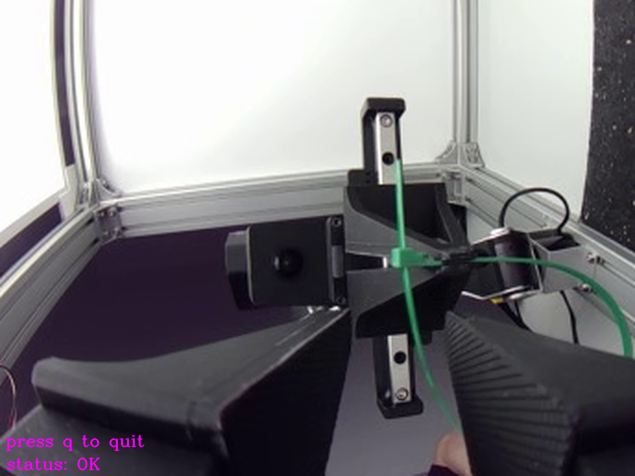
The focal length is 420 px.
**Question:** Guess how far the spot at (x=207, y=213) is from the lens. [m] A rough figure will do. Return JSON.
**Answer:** {"answer_m": 0.78}

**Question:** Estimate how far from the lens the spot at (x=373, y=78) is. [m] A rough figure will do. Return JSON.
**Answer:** {"answer_m": 0.75}

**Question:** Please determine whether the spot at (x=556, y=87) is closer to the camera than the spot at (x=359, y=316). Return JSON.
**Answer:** {"answer": false}

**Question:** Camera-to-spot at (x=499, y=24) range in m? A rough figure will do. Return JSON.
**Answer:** {"answer_m": 0.60}

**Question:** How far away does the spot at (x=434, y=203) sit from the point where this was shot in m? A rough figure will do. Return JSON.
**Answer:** {"answer_m": 0.19}

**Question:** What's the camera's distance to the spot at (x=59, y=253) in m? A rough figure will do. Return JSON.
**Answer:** {"answer_m": 0.59}

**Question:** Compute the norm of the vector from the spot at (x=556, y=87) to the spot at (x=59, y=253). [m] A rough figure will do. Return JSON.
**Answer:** {"answer_m": 0.79}

